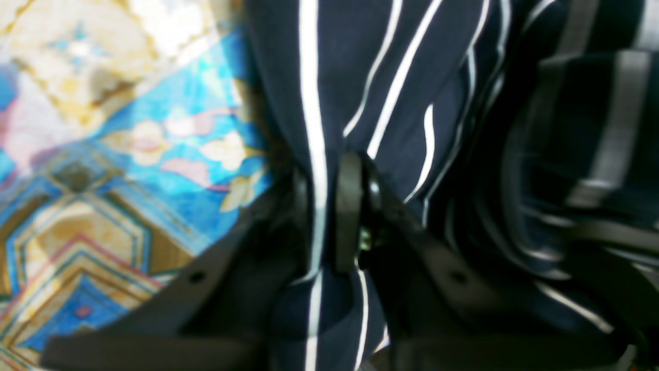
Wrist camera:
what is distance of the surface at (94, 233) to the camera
I'd say 8.6 centimeters.

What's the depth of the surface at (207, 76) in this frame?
It's roughly 9.0 centimeters from the lens.

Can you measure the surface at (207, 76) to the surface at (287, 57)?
~2.7 centimeters

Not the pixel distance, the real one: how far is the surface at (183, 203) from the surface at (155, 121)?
I get 2.9 centimeters.

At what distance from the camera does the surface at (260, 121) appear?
Its depth is about 10.5 centimeters.

